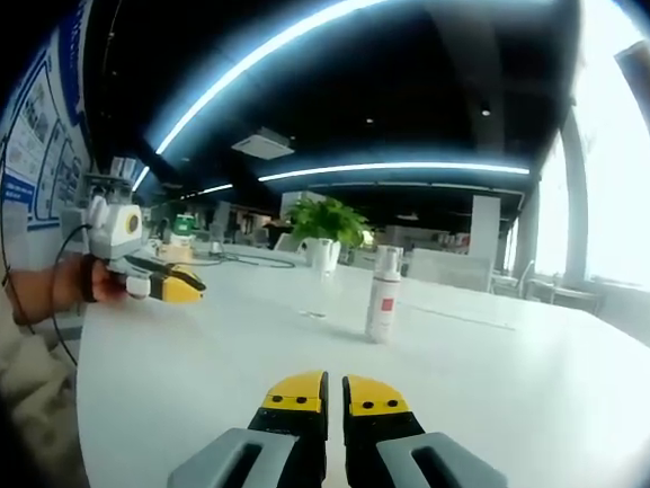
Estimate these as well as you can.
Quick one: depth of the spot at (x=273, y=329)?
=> The spot at (x=273, y=329) is at a depth of 284 millimetres.
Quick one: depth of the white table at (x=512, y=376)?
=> The white table at (x=512, y=376) is at a depth of 171 millimetres.
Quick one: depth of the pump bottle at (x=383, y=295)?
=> The pump bottle at (x=383, y=295) is at a depth of 274 millimetres.
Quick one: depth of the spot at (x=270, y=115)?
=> The spot at (x=270, y=115) is at a depth of 3065 millimetres.
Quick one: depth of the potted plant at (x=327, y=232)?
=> The potted plant at (x=327, y=232) is at a depth of 954 millimetres.
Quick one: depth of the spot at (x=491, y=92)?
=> The spot at (x=491, y=92) is at a depth of 1681 millimetres.
